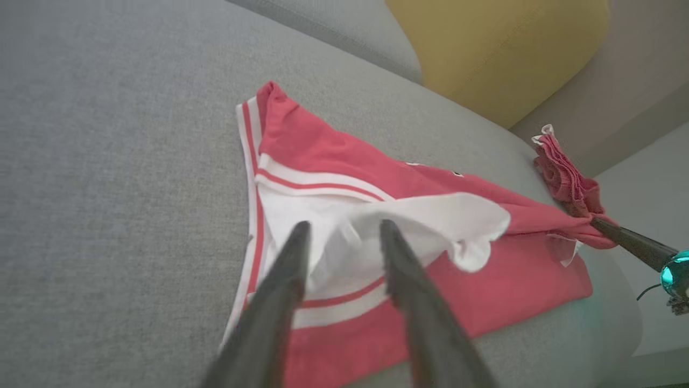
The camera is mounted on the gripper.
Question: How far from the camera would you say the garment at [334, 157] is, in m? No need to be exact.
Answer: 0.19 m

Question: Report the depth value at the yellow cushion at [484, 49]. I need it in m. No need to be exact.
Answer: 0.58 m

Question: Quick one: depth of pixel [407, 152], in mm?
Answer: 269 mm

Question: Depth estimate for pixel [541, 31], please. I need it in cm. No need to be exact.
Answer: 53 cm

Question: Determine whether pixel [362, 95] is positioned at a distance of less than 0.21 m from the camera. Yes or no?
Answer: No

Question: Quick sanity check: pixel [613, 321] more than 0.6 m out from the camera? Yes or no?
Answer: No

